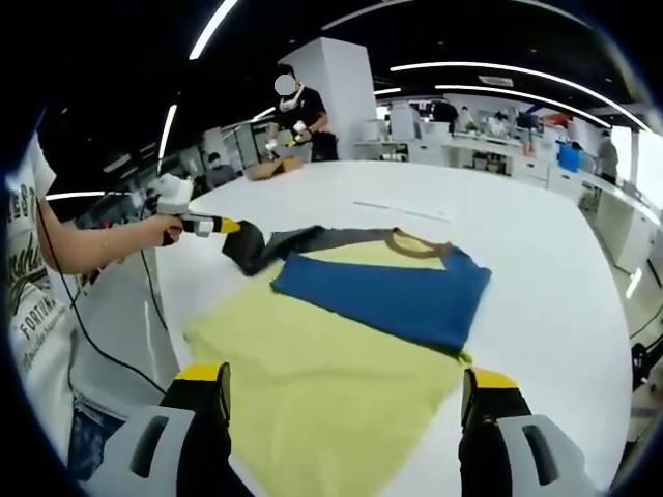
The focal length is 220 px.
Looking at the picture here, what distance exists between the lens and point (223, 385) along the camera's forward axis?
0.263 feet

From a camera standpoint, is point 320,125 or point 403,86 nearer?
point 320,125

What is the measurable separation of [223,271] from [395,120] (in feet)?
8.107

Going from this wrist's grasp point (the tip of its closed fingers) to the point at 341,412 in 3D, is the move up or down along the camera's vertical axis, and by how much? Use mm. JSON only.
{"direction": "down", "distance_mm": 89}

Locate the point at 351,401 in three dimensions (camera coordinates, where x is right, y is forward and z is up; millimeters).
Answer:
(9, 191, -136)

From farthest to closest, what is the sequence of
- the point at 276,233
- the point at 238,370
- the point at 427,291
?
the point at 276,233 > the point at 427,291 > the point at 238,370

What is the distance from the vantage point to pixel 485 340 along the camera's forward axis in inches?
8.48

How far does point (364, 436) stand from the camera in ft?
0.519

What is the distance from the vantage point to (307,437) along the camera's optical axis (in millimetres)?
162

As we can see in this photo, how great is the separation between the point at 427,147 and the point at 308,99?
1.379 meters

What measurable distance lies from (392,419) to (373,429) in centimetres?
2.0

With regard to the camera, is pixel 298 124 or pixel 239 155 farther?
pixel 239 155

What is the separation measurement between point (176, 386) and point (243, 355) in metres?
0.205

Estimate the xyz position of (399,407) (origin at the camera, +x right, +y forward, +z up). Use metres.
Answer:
(0.055, 0.177, -0.137)

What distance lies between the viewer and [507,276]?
0.288 metres

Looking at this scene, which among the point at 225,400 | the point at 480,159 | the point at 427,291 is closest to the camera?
the point at 225,400

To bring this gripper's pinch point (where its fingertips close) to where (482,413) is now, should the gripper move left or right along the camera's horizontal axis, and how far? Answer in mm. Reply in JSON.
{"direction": "right", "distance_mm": 42}

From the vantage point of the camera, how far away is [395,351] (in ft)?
0.761

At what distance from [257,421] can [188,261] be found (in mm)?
523

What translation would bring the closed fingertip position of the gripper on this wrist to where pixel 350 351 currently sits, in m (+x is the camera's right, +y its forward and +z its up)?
(-0.003, 0.114, -0.044)

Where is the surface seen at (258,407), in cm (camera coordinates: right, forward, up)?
(-9.3, 19.2, -15.5)

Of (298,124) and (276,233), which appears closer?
(276,233)

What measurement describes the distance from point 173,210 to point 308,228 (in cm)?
30.8

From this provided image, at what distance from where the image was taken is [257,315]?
310mm

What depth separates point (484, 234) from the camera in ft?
1.307

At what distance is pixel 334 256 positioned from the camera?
0.404 metres

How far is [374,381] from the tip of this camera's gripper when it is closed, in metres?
0.104
